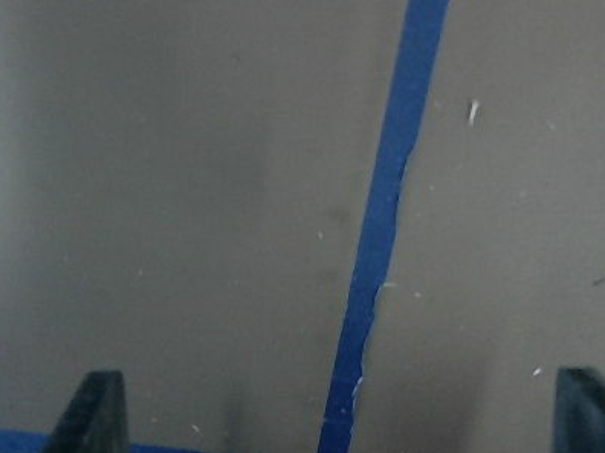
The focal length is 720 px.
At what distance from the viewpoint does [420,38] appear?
0.181m

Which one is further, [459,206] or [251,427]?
[251,427]

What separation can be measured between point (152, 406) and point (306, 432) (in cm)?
4.9

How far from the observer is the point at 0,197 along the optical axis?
0.641ft

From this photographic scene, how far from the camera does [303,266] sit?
20.5cm

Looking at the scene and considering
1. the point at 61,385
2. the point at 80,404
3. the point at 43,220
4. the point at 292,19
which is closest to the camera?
the point at 80,404

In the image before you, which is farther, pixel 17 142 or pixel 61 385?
pixel 61 385

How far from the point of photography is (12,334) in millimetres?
212

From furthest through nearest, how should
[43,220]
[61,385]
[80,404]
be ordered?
[61,385], [43,220], [80,404]

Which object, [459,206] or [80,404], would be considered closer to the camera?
[80,404]

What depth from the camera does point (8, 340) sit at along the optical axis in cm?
21.3

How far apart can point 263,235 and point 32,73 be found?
0.245ft

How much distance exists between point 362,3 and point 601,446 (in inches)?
4.47

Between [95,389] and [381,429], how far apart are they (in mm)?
118

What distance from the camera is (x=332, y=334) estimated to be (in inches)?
8.43

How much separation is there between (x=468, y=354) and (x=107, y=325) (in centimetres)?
10.8

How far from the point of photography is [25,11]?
0.176 m

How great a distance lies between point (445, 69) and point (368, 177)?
35 mm

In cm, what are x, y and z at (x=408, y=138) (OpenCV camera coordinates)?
(2.8, -2.4, 19.1)

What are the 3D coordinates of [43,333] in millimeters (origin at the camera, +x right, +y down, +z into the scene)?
(-77, 32, 212)

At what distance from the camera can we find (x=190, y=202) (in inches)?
7.75

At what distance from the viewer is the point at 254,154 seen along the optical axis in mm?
192

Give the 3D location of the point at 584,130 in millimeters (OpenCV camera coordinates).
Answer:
(75, -26, 191)
